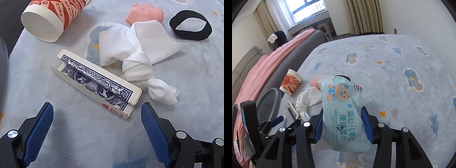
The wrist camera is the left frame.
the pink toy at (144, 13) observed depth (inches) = 6.5
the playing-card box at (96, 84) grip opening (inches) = 1.1
